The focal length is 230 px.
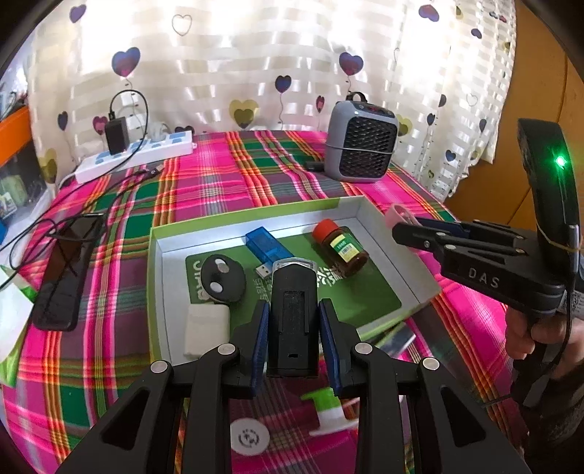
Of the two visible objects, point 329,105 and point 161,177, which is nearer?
point 161,177

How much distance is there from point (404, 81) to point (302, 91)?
1.062ft

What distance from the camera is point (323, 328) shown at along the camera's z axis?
0.10 m

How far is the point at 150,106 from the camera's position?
1.085ft

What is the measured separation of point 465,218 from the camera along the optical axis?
824 millimetres

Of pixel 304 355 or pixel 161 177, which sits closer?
pixel 304 355

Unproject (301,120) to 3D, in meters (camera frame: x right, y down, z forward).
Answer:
(0.025, -0.317, 0.499)

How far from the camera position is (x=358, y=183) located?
35.5cm

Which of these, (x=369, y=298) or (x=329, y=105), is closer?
(x=369, y=298)

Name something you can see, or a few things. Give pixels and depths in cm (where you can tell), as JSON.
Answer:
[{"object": "dark phone", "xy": [67, 269]}, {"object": "white disc", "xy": [250, 435], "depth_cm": 10.0}, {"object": "blue USB stick", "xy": [265, 244], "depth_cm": 21.0}, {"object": "black round fob", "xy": [222, 279], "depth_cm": 17.4}, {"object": "green-lined box", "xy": [383, 233]}, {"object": "green-and-white spool", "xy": [328, 408], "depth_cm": 11.4}]

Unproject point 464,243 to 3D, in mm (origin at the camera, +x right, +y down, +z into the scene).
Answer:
(111, -3, 113)

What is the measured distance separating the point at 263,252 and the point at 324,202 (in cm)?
9.1

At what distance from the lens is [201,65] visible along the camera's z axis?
312mm

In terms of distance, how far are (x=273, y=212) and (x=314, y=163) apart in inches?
7.44

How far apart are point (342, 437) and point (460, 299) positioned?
0.21 m

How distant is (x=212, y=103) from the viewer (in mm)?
392

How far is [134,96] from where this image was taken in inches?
11.66

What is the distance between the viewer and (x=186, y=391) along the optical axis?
6.1 centimetres
